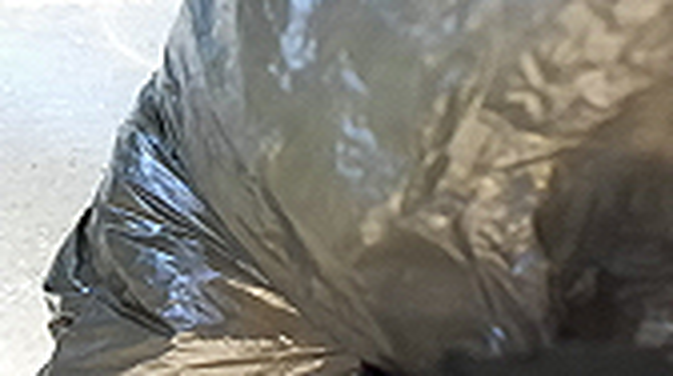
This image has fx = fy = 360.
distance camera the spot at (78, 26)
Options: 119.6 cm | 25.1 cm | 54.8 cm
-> 54.8 cm
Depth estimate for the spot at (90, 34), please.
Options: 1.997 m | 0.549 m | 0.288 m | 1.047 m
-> 0.549 m
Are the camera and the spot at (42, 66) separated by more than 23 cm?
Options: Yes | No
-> Yes
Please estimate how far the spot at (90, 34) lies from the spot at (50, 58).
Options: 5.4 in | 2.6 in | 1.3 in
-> 2.6 in
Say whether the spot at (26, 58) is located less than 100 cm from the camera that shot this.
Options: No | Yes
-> Yes
